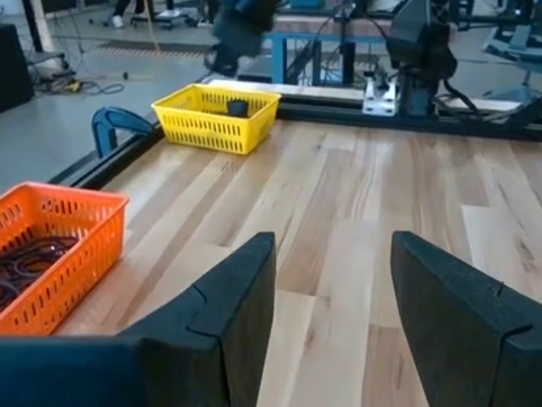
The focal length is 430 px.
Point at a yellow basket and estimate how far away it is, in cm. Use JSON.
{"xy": [223, 134], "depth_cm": 56.0}
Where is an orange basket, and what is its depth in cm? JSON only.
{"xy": [39, 210], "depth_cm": 38.9}
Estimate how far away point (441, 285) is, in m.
0.08
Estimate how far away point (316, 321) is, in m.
0.32
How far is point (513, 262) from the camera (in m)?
0.38
